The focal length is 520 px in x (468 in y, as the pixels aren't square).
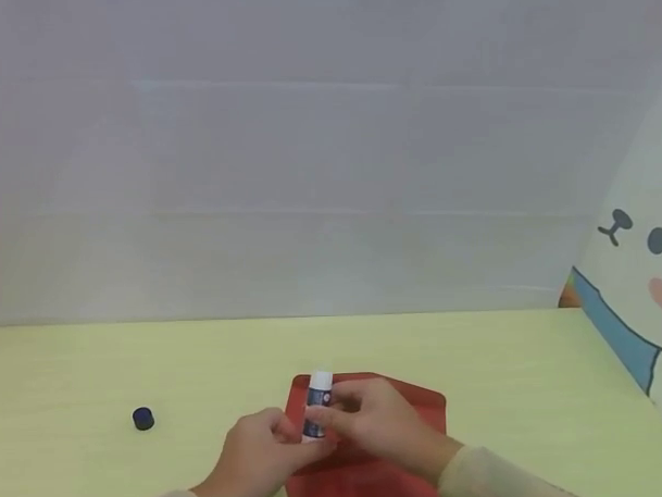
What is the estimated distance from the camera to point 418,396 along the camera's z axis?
71.1 centimetres

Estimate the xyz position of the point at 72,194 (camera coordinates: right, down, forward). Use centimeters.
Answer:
(-33.3, -7.8, 65.1)

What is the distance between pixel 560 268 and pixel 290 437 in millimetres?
564

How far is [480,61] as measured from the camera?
68.0 centimetres

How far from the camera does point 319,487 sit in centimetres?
59.1

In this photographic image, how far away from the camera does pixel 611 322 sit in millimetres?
822

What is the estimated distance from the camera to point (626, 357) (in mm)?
786

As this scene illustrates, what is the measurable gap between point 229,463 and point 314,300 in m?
0.36

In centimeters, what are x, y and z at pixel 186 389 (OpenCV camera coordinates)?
(-20.0, 21.7, 68.6)

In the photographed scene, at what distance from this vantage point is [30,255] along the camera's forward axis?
0.70m

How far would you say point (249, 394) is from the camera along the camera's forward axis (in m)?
0.69

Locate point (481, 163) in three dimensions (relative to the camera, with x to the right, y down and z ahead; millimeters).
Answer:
(201, -126, 742)

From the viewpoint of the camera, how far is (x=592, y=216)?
0.82 m

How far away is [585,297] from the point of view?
87.5 cm
